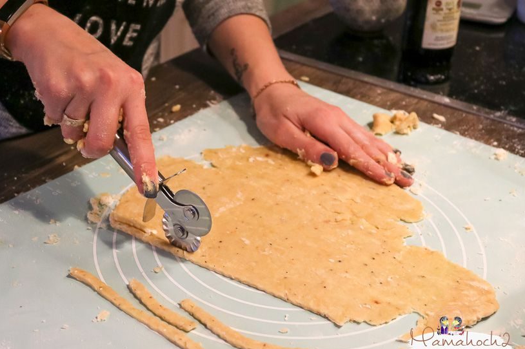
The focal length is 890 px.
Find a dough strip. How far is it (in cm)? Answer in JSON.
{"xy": [257, 344], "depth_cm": 72.3}
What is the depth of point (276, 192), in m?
0.88
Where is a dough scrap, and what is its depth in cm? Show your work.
Location: (315, 238)
Opposite edges: (131, 191), (495, 302)
Apparent size = sqrt((495 - 131)^2 + (302 - 191)^2) = 381 px
Real size: about 35.1 cm
Depth = focal length * real size / apparent size = 890 * 35.1 / 381 = 82.0 cm
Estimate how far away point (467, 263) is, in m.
0.79
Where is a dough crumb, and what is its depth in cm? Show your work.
Location: (395, 122)
Opposite edges: (371, 124), (418, 120)
Apparent size = sqrt((418 - 371)^2 + (124 - 120)^2) = 47 px
Real size: about 5.2 cm
Depth = focal length * real size / apparent size = 890 * 5.2 / 47 = 98.5 cm
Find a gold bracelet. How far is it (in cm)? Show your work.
Location: (270, 85)
Opposite edges: (252, 96), (295, 80)
Apparent size = sqrt((295 - 252)^2 + (96 - 80)^2) = 46 px
Real size: about 5.1 cm
Depth = focal length * real size / apparent size = 890 * 5.1 / 46 = 98.7 cm
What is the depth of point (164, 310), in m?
0.76
